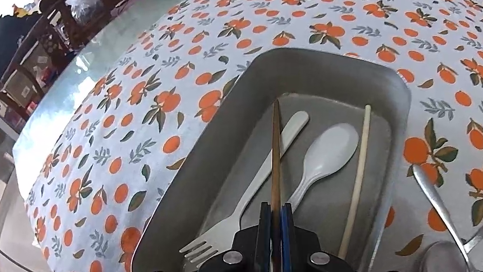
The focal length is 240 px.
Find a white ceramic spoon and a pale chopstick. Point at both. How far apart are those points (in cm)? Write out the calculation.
White ceramic spoon: pixel (336, 144), depth ≈ 17.6 cm
Pale chopstick: pixel (355, 199), depth ≈ 16.1 cm
Offset across the image ≈ 4.0 cm
Depth offset = 17.6 - 16.1 = 1.5 cm
Total distance = √(offset across the image² + depth offset²) = √(4.0² + 1.5²) = 4.3 cm
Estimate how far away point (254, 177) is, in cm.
18.1
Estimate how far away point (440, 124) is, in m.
0.18
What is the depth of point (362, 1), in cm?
31.5
